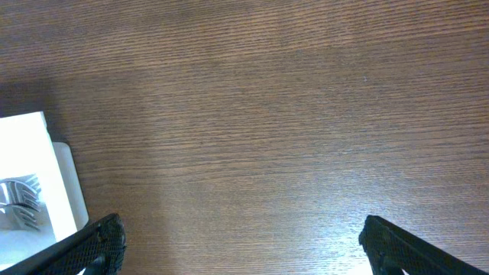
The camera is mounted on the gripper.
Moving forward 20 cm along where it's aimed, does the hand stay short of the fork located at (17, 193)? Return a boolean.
False
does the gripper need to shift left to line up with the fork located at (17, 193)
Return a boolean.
True
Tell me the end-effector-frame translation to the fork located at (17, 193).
Left 21.1 cm, down 7.3 cm, forward 11.4 cm
